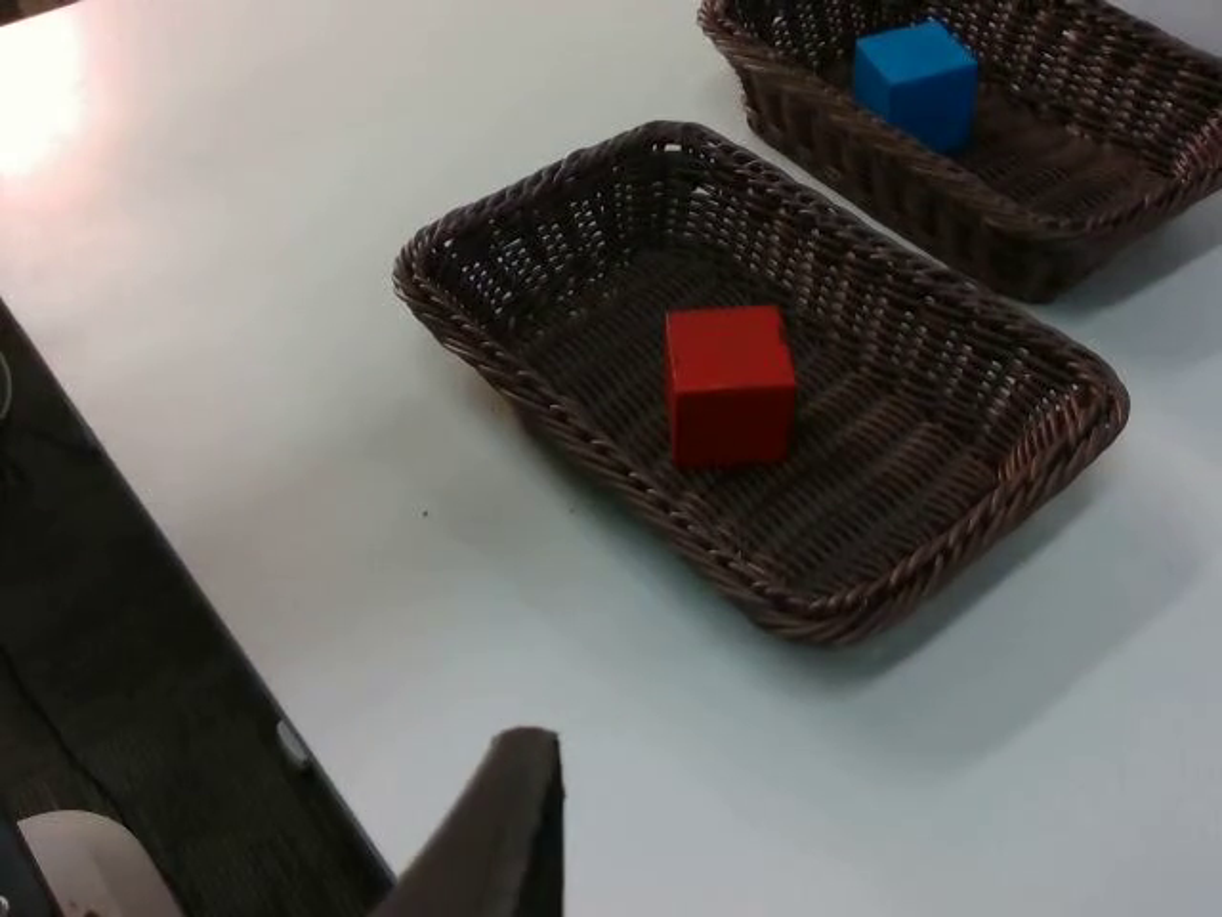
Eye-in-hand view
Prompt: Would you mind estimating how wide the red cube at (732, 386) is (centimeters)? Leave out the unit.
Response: 5.2

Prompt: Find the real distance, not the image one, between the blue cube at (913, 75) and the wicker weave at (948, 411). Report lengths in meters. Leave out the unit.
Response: 0.209

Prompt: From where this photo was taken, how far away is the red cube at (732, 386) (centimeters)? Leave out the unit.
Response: 47.8

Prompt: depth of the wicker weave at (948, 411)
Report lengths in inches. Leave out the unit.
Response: 20.7

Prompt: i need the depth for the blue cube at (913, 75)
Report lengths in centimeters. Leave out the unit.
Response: 62.2

